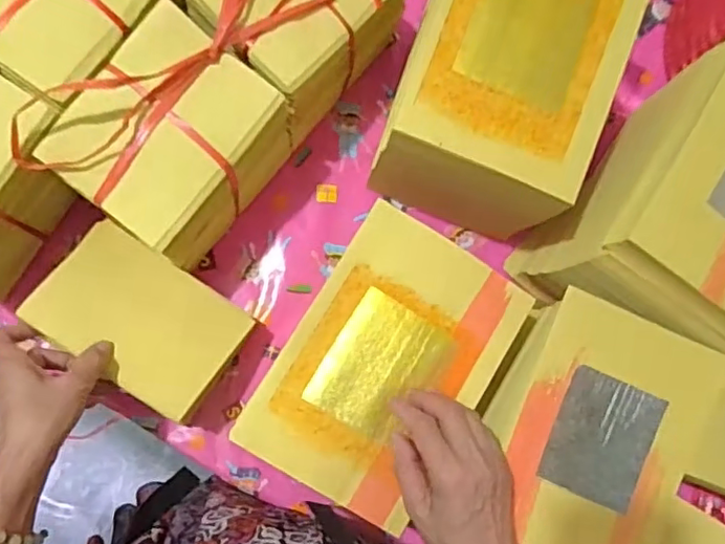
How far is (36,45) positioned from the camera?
521 millimetres

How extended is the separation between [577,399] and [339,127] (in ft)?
1.209

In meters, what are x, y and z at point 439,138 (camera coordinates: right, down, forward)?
(0.062, -0.100, 0.506)

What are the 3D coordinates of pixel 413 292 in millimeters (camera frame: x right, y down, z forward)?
(43, 21, 512)

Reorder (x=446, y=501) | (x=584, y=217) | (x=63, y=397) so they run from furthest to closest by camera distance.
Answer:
(x=584, y=217)
(x=63, y=397)
(x=446, y=501)

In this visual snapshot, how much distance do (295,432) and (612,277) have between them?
0.966ft

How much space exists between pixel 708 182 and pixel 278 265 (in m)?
0.395

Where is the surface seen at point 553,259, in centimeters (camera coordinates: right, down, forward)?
(18.5, -0.8, 59.4)

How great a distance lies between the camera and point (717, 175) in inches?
19.96

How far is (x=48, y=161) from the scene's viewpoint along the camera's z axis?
50.1 centimetres

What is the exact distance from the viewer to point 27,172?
1.628ft

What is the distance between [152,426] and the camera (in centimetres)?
59.8

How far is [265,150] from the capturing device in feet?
1.885

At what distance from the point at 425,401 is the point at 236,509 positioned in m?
0.195

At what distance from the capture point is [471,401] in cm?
49.7

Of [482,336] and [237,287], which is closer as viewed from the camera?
[482,336]

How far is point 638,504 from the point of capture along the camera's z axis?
1.637 ft

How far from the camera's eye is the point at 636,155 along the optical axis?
1.904ft

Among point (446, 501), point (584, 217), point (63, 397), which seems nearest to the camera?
point (446, 501)

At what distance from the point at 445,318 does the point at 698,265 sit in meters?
0.204

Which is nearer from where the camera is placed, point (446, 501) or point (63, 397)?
point (446, 501)

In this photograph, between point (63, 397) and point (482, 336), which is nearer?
point (63, 397)

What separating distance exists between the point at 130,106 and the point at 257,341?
0.237 metres
